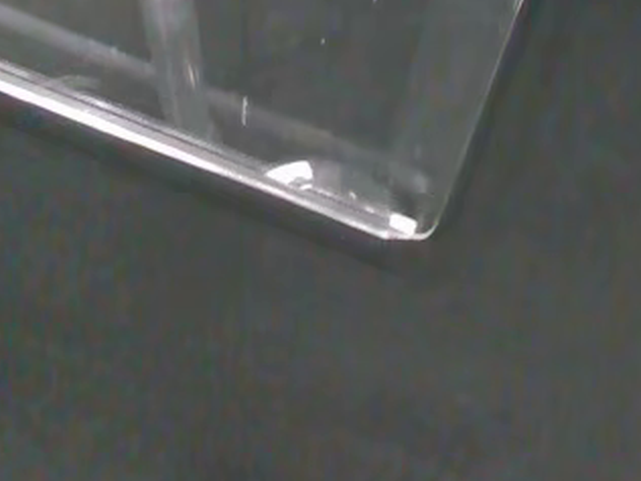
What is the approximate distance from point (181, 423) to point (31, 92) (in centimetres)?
10.1

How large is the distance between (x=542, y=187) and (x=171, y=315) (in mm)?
108

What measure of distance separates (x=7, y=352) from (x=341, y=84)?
11.5cm

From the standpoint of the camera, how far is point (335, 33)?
1.169 feet

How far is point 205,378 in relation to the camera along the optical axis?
1.074 feet

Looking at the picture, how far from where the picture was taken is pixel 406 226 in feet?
1.117

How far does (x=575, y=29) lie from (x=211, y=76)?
10.8 cm

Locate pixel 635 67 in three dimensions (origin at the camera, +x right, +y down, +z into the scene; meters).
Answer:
(0.093, -0.051, 0.359)

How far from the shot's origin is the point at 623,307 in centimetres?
33.7

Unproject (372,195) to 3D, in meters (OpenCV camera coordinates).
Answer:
(0.014, -0.012, 0.342)

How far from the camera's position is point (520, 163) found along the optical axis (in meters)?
0.348

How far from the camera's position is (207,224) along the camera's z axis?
339 millimetres

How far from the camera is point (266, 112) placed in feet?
1.142

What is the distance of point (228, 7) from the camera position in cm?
35.7

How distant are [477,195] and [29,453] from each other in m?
0.135

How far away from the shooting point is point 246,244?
0.338 metres

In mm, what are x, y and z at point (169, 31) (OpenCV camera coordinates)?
(-43, -60, 354)

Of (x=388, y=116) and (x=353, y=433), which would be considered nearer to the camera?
(x=353, y=433)

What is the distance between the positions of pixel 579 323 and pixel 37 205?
149mm

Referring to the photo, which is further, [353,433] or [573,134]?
[573,134]
